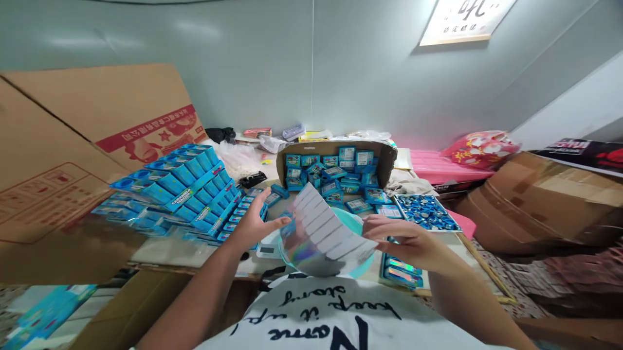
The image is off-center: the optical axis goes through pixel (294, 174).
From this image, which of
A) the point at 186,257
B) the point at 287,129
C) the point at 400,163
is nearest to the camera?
the point at 186,257

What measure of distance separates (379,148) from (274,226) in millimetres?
737

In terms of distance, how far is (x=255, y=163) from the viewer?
1.003m

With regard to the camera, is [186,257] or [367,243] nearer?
[367,243]

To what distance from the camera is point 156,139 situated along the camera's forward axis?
2.188 ft

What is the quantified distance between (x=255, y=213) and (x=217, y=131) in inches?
46.66

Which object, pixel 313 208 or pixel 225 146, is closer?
pixel 313 208

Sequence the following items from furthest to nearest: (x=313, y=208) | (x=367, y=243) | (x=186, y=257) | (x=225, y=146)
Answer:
(x=225, y=146), (x=186, y=257), (x=313, y=208), (x=367, y=243)

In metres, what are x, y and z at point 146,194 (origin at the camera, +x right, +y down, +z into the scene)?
(-0.282, 0.050, 0.289)

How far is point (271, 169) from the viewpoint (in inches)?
40.75

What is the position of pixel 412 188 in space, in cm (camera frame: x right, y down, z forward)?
(55.1, 8.5, 71.1)

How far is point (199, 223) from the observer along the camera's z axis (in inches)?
16.41

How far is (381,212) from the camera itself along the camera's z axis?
0.677m

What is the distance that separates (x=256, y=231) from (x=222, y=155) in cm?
72.4

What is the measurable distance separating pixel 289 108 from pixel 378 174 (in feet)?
3.050

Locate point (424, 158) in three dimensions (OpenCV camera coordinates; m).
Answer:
(1.075, -0.181, 1.256)

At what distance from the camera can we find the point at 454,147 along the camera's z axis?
3.911 ft

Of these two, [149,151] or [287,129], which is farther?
[287,129]

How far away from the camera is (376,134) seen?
109.2 centimetres

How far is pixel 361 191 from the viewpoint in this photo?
773 mm

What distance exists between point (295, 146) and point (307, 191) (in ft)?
1.814

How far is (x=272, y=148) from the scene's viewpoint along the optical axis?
107.5 cm

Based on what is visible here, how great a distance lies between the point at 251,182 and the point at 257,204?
0.593 m
